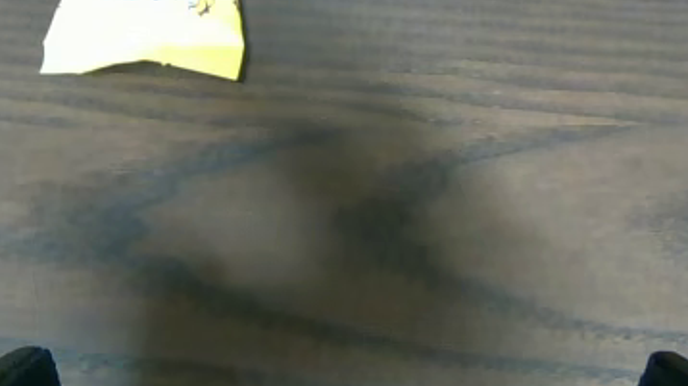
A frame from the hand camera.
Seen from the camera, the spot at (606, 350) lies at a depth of 20.0 centimeters.
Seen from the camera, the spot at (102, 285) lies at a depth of 19.5 centimeters.
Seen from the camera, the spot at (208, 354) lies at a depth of 19.1 centimeters.
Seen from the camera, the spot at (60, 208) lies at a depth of 20.1 centimeters.
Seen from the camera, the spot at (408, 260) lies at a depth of 20.5 centimeters.
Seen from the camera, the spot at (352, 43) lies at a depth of 22.8 centimeters.
